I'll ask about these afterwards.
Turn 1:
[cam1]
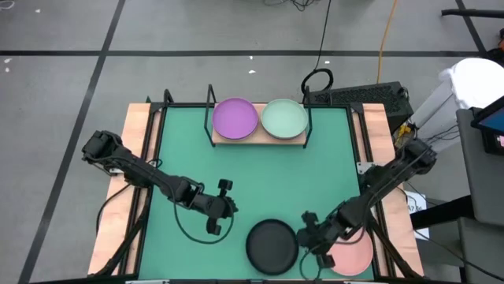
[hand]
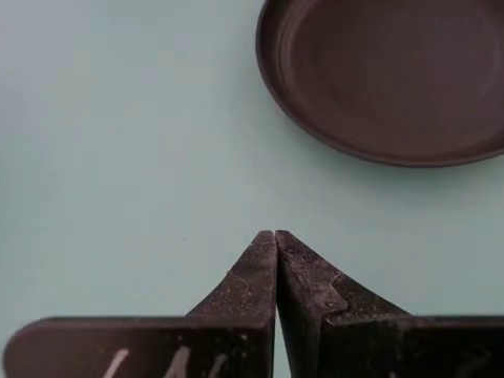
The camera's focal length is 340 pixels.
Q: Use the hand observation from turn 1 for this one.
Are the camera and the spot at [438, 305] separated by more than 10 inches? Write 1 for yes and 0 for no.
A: 0
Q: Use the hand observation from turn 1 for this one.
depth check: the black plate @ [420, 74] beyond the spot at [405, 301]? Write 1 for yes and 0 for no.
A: 1
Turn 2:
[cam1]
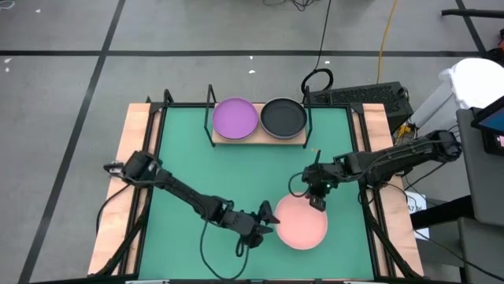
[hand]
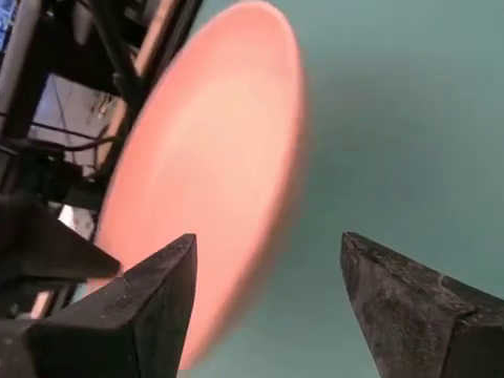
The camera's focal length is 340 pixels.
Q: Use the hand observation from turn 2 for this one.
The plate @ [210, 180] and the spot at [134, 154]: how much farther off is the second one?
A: The spot at [134, 154] sits 2.5 inches further back.
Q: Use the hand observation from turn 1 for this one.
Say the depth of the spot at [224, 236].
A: It's 8.3 inches away.
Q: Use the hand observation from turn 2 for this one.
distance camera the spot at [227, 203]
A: About 6.5 inches from the camera.
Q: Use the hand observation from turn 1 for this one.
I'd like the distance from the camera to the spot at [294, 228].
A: It's 8.1 inches away.
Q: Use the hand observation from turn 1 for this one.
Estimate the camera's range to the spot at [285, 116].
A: The depth is 9.2 inches.
